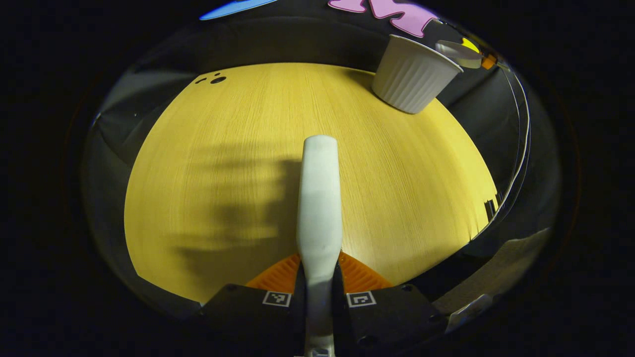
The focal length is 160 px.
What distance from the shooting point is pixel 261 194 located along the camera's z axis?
21.7cm

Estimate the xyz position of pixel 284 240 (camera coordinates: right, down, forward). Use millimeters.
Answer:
(-44, 88, 194)

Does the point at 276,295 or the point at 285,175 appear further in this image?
the point at 285,175

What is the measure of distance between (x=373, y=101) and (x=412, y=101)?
0.378 feet

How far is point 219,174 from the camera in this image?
0.219m

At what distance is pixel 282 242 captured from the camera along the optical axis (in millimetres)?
192

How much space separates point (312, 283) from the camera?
9.7cm

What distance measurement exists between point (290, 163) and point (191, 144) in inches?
8.32

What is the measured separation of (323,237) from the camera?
110mm

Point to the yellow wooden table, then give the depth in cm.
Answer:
[397,188], 25.6 cm

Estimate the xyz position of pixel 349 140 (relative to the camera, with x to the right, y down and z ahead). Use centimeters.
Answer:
(5.9, -8.8, 28.6)

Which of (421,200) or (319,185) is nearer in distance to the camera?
(319,185)

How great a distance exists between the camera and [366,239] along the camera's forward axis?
0.692 feet

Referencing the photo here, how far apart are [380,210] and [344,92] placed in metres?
0.352

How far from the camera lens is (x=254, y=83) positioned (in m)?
0.339

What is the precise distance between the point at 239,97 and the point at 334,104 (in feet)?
0.763

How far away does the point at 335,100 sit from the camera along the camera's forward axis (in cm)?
34.0

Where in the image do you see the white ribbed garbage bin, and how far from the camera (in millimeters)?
[412,75], 251 millimeters

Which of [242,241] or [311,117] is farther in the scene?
[311,117]

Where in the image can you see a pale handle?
(319, 198)
